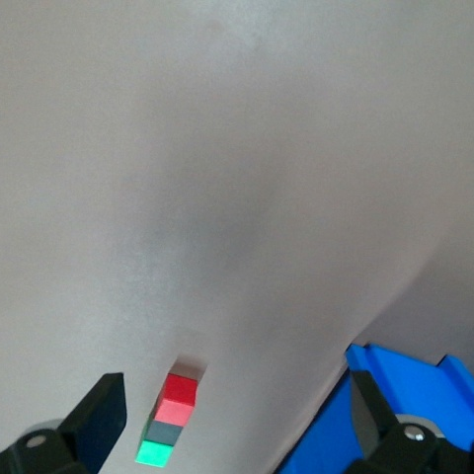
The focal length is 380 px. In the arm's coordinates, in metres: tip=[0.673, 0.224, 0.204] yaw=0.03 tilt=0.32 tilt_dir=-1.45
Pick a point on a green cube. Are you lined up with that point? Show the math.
Green cube: pixel (152, 453)
Spot straight below the gripper: (240, 207)
Error right in the image ≈ -0.112 m
Error up in the image ≈ -0.283 m
Image right, in the arm's axes = (cos(yaw), sin(yaw)) = (cos(0.03), sin(0.03)) = (1.000, 0.030)
Image up, in the arm's axes = (-sin(yaw), cos(yaw)) = (-0.030, 1.000)
Move = error right * image right + error up * image up = -0.112 * (1.000, 0.030) + (-0.283) * (-0.030, 1.000) = (-0.104, -0.286) m
Goal = tip + move = (0.673, 0.224) + (-0.104, -0.286) = (0.569, -0.062) m
Length of the move = sqrt((-0.104)^2 + (-0.286)^2) = 0.304 m
Lined up (within 0.02 m)? 0.304 >= 0.02, so no
